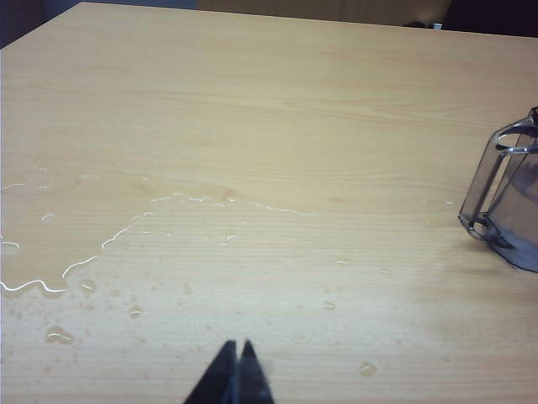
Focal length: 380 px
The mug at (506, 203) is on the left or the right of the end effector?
right

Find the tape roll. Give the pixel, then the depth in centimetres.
not visible

